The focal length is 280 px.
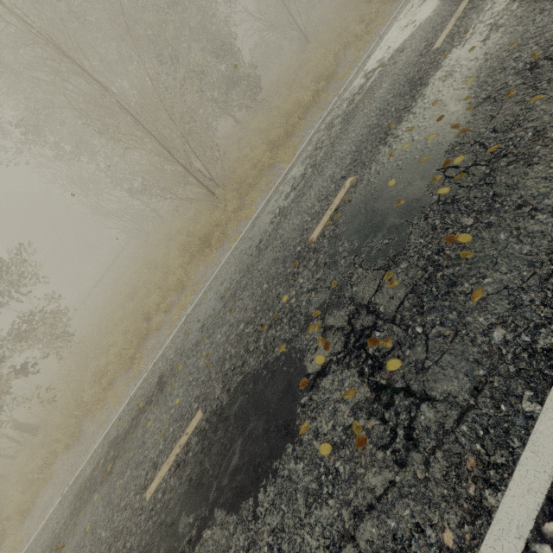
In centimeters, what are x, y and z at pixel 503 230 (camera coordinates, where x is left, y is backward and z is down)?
(-229, -280, -47)

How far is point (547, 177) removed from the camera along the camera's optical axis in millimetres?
2785

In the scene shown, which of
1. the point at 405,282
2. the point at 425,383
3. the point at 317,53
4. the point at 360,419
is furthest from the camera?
the point at 317,53

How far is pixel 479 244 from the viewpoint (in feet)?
9.48

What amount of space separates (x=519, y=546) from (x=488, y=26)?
7.21 meters

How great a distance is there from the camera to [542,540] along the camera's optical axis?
1.69 metres

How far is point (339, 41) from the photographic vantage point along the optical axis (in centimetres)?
1301

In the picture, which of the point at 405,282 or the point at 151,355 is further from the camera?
the point at 151,355

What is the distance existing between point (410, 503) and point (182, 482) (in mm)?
3232

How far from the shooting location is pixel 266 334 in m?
4.48

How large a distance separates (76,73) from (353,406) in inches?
523

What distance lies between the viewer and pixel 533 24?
13.5ft

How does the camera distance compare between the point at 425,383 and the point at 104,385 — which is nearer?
the point at 425,383

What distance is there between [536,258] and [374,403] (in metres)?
1.97

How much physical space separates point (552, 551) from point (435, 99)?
18.9 feet

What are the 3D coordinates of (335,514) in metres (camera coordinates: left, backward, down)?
(-0.53, -2.46, 2.12)

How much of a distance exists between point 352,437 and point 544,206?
2904 millimetres

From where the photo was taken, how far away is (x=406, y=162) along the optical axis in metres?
4.39

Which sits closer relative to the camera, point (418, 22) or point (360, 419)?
point (360, 419)

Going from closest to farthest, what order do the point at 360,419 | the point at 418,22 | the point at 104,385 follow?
the point at 360,419 → the point at 418,22 → the point at 104,385

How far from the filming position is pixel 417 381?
8.48 ft

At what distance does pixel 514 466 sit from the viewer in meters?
1.91
